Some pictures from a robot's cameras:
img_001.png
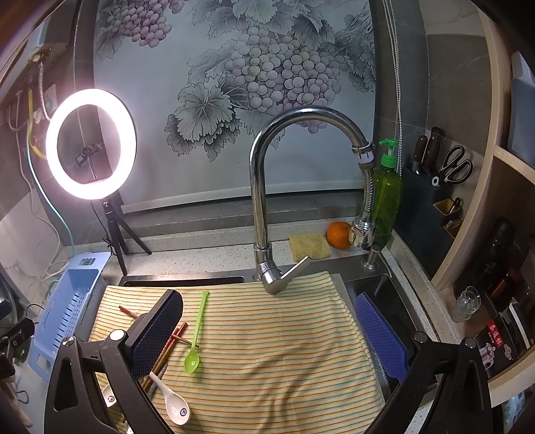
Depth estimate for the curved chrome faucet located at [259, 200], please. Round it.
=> 32 centimeters.
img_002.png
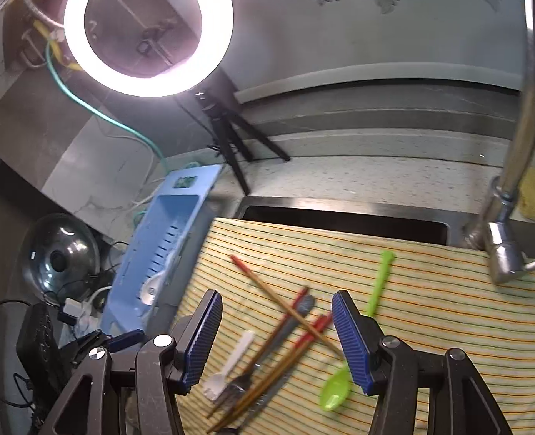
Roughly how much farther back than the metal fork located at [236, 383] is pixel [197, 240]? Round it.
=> 15 centimeters.
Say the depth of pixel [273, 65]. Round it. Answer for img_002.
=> 35 centimeters.
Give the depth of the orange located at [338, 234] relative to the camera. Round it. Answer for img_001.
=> 48 centimeters.
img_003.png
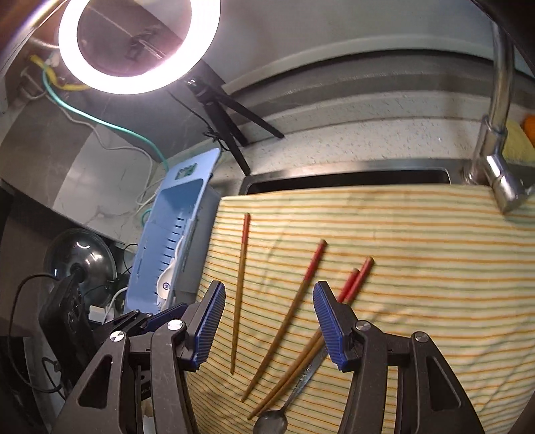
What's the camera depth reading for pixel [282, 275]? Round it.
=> 23 centimeters.
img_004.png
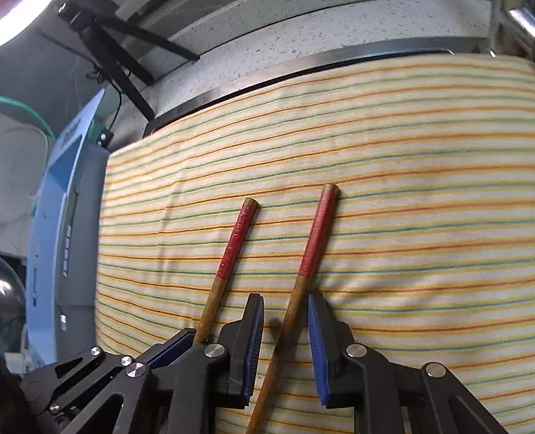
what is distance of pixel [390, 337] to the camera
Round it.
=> 9 centimeters.
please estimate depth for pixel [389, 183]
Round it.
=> 11 centimeters.
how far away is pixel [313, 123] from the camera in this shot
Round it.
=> 14 centimeters.
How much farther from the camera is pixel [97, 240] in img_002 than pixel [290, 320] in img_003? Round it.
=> 45 centimeters.
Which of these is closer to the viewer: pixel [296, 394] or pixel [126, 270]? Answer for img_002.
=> Pixel [296, 394].
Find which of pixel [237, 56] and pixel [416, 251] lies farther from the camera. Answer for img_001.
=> Pixel [416, 251].
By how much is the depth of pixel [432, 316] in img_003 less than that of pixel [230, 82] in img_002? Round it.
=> 28 centimeters.
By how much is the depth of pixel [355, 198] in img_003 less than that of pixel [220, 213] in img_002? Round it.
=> 24 centimeters.
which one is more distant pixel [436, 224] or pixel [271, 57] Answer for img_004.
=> Pixel [271, 57].
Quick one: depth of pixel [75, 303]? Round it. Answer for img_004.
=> 19 centimeters.
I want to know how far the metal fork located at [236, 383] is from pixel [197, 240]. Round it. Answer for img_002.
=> 23 centimeters.
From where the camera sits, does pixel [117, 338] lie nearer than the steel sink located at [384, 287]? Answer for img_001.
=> Yes.
